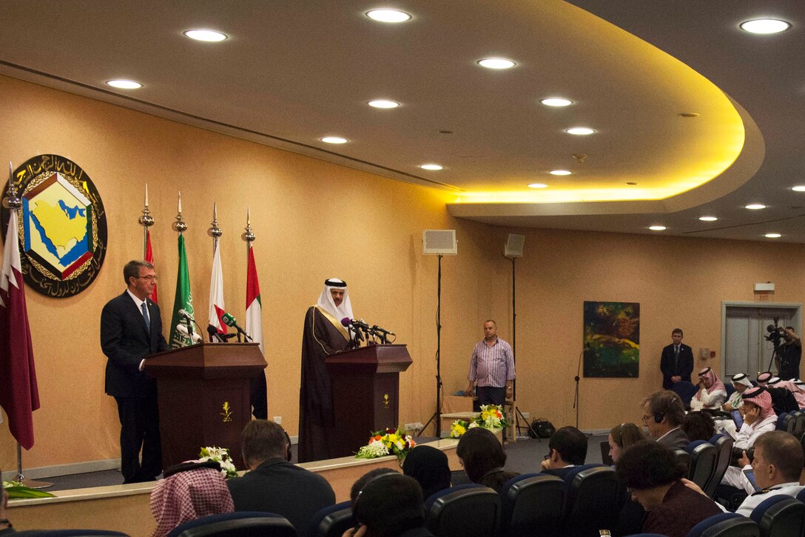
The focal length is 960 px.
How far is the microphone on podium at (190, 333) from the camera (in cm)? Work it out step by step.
Edges: (177, 324), (202, 341)
True span ≈ 21.3 cm
Span in pixels = √((202 - 177)² + (341 - 324)²) = 30 px
Distance from the camera = focal length · true span / span in pixels = 960 · 21.3 / 30 = 681.6 cm
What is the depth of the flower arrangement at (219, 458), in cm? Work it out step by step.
Edges: (200, 449), (237, 472)
True span ≈ 25.5 cm
Span in pixels = √((237 - 200)² + (472 - 449)²) = 44 px
Distance from the camera = focal length · true span / span in pixels = 960 · 25.5 / 44 = 556.4 cm
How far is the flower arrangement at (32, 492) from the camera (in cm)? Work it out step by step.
Edges: (4, 482), (53, 497)
True span ≈ 25.9 cm
Span in pixels = √((53 - 4)² + (497 - 482)²) = 51 px
Distance from the camera = focal length · true span / span in pixels = 960 · 25.9 / 51 = 487.5 cm
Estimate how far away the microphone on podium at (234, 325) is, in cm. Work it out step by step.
Edges: (223, 313), (250, 341)
True span ≈ 26.2 cm
Span in pixels = √((250 - 223)² + (341 - 313)²) = 39 px
Distance from the camera = focal length · true span / span in pixels = 960 · 26.2 / 39 = 644.9 cm
